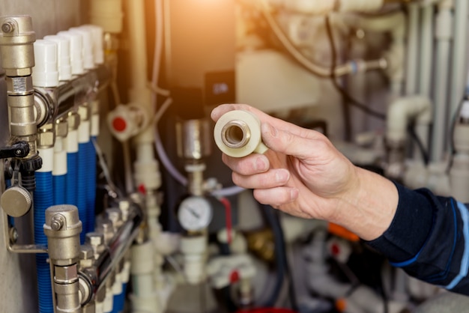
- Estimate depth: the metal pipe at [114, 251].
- roughly 1.66 m
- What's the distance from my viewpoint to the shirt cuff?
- roughly 1.70 m
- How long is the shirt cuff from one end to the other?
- roughly 0.13 m
